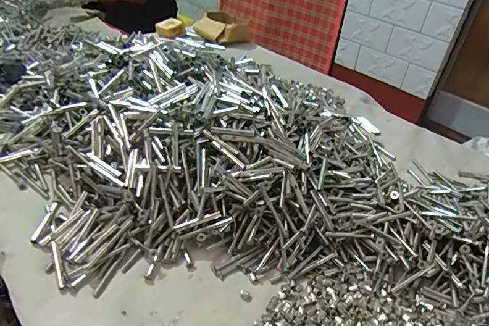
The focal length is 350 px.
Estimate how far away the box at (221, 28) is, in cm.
109.8
